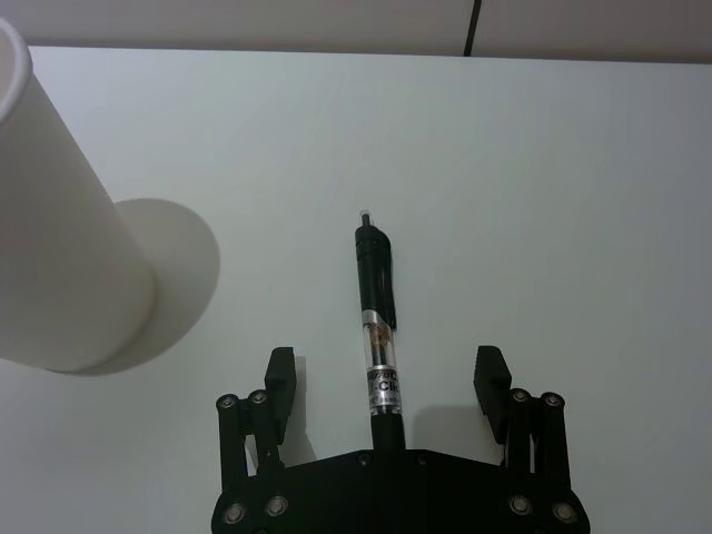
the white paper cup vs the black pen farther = the black pen
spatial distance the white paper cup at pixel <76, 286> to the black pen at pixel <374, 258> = 12 centimeters
